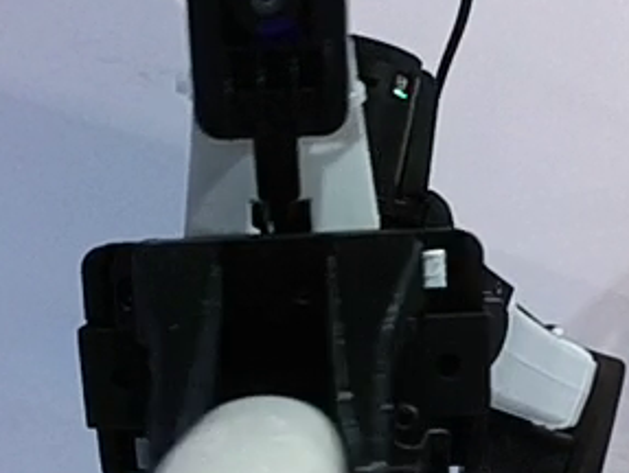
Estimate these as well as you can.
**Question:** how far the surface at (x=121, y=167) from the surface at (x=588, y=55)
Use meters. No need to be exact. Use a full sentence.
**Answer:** A string stretched from the surface at (x=121, y=167) to the surface at (x=588, y=55) would measure 0.55m.

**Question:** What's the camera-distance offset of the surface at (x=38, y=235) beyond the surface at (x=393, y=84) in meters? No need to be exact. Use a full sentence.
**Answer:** From the camera, the surface at (x=38, y=235) is more distant than the surface at (x=393, y=84) by 0.53m.

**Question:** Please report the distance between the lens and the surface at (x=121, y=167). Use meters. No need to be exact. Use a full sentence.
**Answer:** The surface at (x=121, y=167) lies at roughly 0.80m from the camera.

